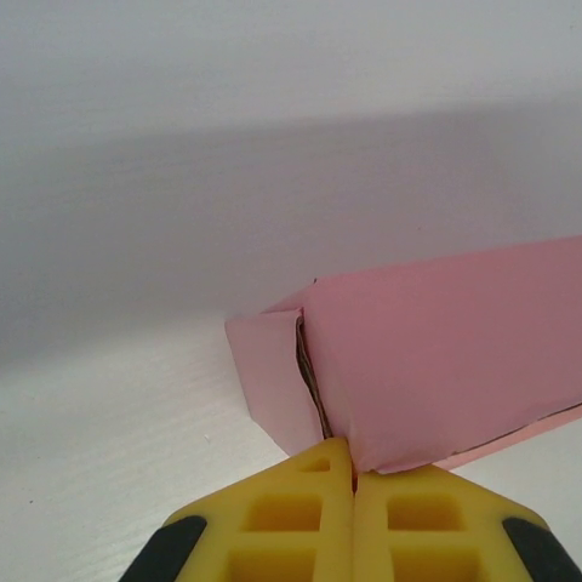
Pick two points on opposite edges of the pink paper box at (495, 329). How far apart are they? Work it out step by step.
Actual span ≈ 3.8 cm
Edges: (482, 252), (514, 429)
Span in pixels = √((514 − 482)² + (429 − 252)²) = 180 px
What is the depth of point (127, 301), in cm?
16.4
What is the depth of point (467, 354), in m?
0.09
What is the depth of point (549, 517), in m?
0.22
